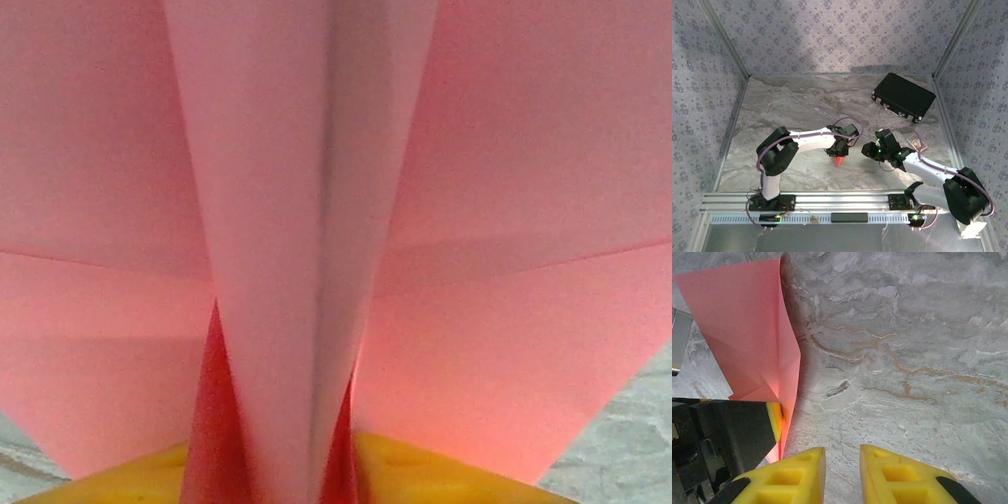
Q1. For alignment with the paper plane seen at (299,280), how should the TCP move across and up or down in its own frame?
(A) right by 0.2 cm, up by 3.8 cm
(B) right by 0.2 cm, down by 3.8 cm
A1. (A) right by 0.2 cm, up by 3.8 cm

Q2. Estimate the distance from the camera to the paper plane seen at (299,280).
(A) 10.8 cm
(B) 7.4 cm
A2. (B) 7.4 cm

